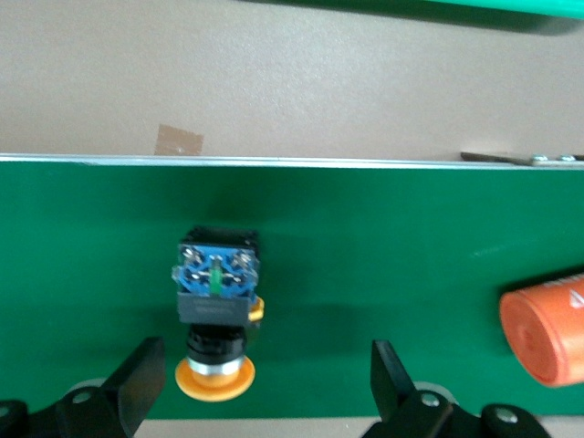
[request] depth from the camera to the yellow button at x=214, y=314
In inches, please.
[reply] 5.7 inches.
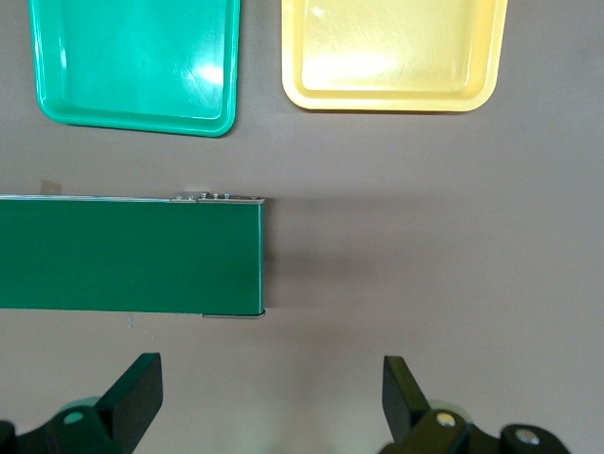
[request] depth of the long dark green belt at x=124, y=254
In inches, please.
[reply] 18.8 inches.
